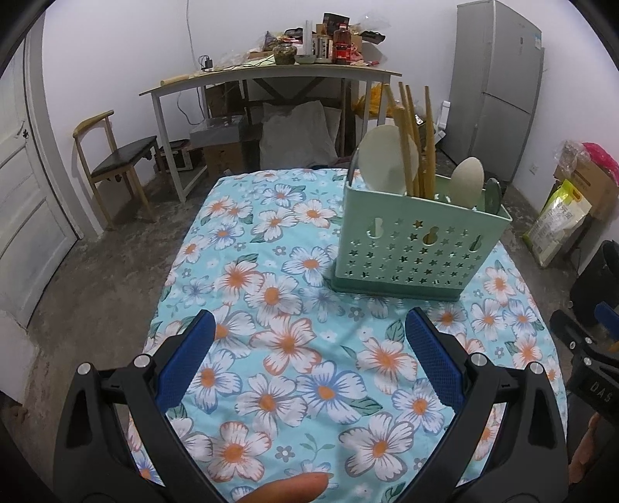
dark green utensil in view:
True.
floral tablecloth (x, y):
[294, 348]
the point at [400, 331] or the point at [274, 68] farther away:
point at [274, 68]
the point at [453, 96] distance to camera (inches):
61.5
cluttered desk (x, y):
[271, 74]
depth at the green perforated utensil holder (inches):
9.0
